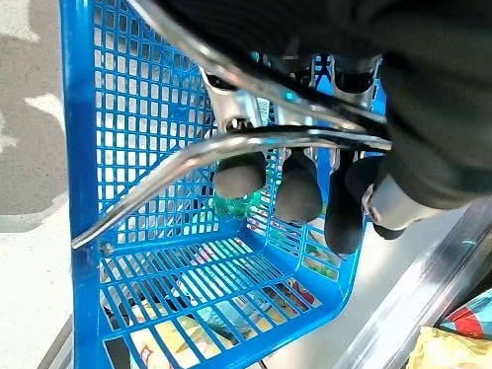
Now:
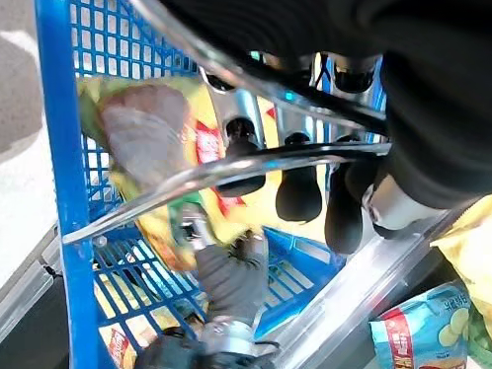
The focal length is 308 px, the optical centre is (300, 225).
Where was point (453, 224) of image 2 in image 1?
out of view
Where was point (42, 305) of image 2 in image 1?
hidden
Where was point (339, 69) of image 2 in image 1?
on the gripper
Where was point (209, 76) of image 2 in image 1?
on the gripper
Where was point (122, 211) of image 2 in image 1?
moved
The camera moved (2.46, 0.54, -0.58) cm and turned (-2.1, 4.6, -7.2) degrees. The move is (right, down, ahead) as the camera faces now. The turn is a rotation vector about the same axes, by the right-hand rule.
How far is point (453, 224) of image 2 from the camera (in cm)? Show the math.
Same point in image 1: out of view, so can't triangulate
Estimated depth ≈ 31.9 cm
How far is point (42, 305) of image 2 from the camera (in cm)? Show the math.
Same point in image 1: hidden, so can't triangulate
Estimated depth ≈ 59.0 cm
